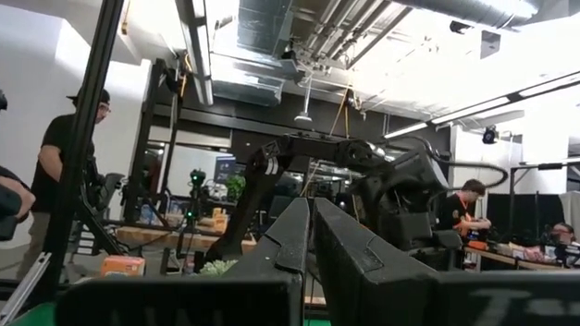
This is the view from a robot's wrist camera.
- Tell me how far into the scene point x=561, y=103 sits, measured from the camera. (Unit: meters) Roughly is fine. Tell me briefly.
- In camera coordinates, point x=561, y=103 has a depth of 4.0 m.
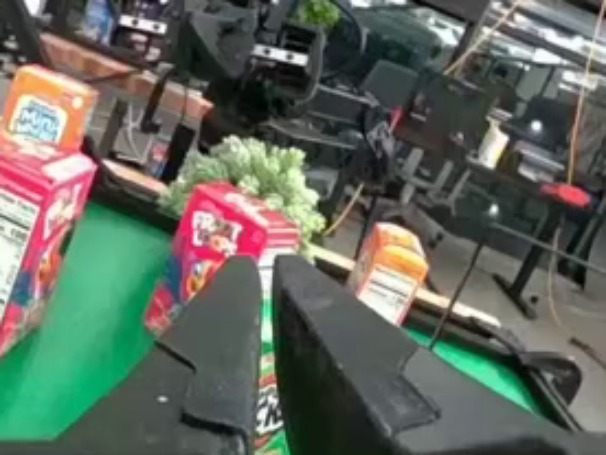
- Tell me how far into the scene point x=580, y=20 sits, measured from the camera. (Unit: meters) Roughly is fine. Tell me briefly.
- In camera coordinates, point x=580, y=20 has a depth of 4.7 m.
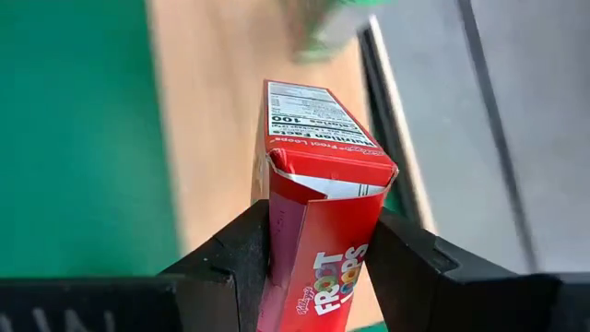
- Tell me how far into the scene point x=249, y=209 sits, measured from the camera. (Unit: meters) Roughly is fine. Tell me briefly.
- In camera coordinates, point x=249, y=209 has a depth of 0.1 m.
